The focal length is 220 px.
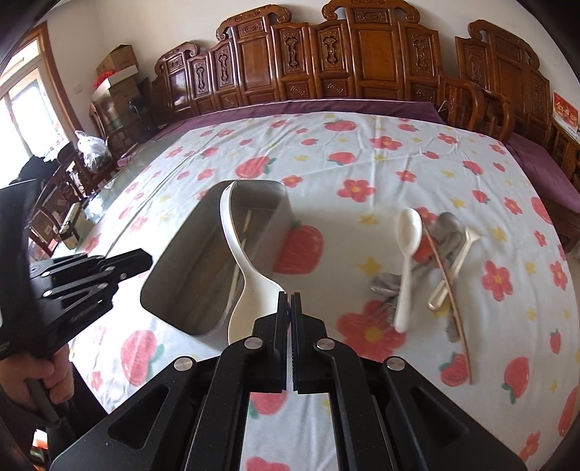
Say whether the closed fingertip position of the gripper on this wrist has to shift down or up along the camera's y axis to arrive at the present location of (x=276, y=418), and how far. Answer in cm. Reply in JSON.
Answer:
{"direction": "down", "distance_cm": 12.0}

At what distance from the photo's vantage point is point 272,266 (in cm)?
25.6

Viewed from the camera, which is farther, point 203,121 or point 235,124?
point 203,121

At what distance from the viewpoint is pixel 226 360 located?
0.067 meters

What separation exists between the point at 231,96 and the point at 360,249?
144.4 cm

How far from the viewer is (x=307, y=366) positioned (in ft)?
0.229

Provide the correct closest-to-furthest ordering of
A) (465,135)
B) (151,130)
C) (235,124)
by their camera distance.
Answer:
(465,135)
(235,124)
(151,130)

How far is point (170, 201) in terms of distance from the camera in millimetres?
412

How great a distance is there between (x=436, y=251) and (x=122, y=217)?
2.049 ft

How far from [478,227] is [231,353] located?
1.106 feet

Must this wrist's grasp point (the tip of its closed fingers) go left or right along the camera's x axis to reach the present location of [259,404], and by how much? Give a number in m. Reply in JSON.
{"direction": "left", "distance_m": 0.028}

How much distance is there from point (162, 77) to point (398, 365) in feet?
6.965

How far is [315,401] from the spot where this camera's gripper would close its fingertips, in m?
0.110

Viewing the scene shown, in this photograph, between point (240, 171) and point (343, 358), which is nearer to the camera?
point (343, 358)

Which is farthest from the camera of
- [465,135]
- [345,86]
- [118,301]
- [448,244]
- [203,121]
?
[203,121]

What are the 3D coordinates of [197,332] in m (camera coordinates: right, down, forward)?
(-0.104, 0.099, 0.226)

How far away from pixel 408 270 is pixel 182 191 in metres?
0.434

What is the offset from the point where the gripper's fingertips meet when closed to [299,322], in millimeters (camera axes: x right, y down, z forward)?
(4, -2, -34)

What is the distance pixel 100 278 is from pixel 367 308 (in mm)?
239

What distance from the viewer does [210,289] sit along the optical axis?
0.847 feet

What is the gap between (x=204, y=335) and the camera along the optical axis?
16.5 cm

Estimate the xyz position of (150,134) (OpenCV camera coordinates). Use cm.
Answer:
(-109.4, -87.0, 136.9)

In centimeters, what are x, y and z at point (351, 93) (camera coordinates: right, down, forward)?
(33.2, -80.5, 96.1)

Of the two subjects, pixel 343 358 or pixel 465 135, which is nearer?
pixel 343 358

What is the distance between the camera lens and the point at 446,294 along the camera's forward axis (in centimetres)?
19.2

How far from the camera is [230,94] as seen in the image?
1.198 metres

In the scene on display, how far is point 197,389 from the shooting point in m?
0.061
